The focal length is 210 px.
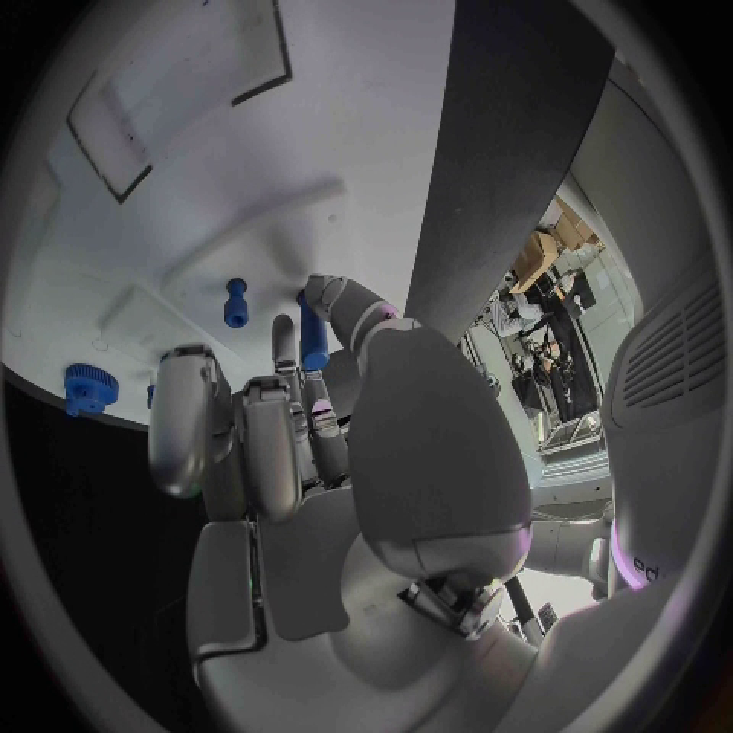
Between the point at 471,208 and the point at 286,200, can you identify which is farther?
the point at 471,208

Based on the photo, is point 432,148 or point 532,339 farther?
point 532,339

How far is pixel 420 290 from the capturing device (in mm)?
198

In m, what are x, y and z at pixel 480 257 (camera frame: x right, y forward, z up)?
(0.121, 0.178, 0.089)

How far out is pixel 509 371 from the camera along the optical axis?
235.9cm

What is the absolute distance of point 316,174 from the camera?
0.249 ft

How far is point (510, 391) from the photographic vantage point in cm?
233.7

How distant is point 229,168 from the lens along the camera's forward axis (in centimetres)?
5.8

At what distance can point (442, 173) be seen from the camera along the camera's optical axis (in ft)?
0.314

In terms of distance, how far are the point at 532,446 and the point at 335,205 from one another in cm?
334.4

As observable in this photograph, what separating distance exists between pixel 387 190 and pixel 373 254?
0.128 feet

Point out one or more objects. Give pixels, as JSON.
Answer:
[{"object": "upright blue peg", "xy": [312, 338]}]

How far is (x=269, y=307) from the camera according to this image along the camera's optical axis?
5.07 inches

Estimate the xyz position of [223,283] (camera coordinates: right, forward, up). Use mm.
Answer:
(-78, 96, 37)

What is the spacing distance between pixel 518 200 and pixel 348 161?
152 mm

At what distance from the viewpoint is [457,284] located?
0.209 metres

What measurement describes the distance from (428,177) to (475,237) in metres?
0.087

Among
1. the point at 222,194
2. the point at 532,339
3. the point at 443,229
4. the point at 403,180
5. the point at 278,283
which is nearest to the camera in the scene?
the point at 222,194
